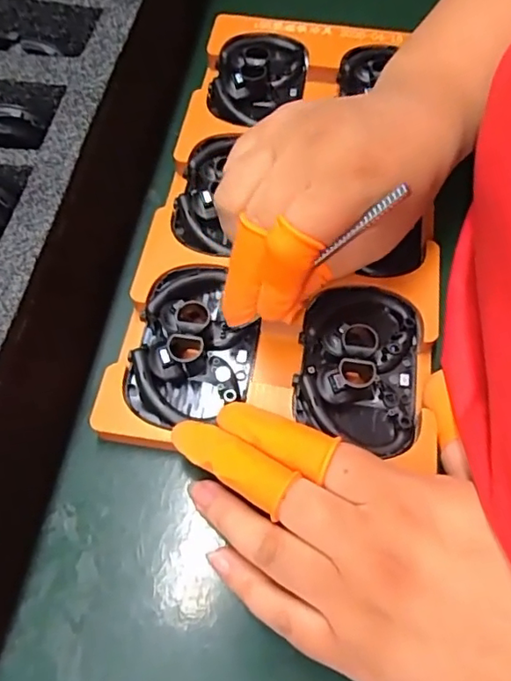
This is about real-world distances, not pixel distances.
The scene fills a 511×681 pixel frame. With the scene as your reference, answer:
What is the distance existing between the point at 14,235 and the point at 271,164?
107 mm

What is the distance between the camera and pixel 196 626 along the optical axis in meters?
0.23

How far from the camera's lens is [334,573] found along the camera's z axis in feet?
0.68

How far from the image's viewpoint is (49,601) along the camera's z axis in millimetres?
236

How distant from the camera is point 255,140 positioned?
249 mm

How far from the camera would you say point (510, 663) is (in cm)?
19.0

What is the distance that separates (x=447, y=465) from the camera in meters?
0.25

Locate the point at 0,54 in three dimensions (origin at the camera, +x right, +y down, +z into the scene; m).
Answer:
(-0.124, -0.139, 0.274)

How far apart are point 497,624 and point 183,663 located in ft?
0.40

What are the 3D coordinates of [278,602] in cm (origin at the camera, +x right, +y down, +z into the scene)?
(0.9, 10.0, 21.7)

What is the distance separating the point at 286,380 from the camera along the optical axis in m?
0.27

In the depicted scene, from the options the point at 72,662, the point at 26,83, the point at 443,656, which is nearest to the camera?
the point at 443,656

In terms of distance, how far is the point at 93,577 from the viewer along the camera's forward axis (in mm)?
240

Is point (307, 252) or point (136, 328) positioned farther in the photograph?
point (136, 328)

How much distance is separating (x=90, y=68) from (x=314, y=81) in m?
0.17

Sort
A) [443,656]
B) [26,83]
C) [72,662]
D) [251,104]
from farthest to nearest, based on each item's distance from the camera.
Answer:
1. [251,104]
2. [26,83]
3. [72,662]
4. [443,656]

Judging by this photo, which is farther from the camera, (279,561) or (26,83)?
(26,83)

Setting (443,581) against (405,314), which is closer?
(443,581)

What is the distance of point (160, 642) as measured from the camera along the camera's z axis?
0.752 feet

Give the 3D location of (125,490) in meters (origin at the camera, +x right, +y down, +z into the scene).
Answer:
(-0.059, 0.068, 0.257)

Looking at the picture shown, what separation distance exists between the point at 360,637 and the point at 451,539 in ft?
0.16

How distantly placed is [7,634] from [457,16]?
13.92 inches

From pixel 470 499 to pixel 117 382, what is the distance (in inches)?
6.33
